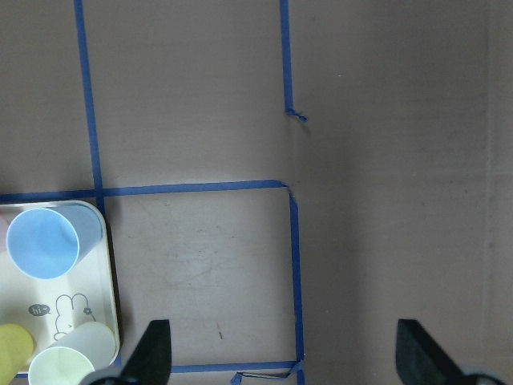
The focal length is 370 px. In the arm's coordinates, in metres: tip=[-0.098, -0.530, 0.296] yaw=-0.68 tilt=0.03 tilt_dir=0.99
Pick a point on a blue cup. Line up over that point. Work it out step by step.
Blue cup: pixel (49, 238)
Going straight down, the gripper lands at: (271, 221)
Offset right in the image: about -0.265 m
Offset up in the image: about -0.011 m
Image right, in the arm's axes = (cos(yaw), sin(yaw)) = (cos(-0.68), sin(-0.68)) = (0.778, -0.629)
Image up, in the arm's axes = (-sin(yaw), cos(yaw)) = (0.629, 0.778)
Move = offset right * image right + offset up * image up = -0.265 * (0.778, -0.629) + (-0.011) * (0.629, 0.778) = (-0.213, 0.158) m
Goal = tip + move = (-0.098, -0.530) + (-0.213, 0.158) = (-0.311, -0.372) m
Length of the move = sqrt((-0.213)^2 + 0.158^2) = 0.265 m
Lined up before the move (within 0.02 m)? 0.265 >= 0.02, so no
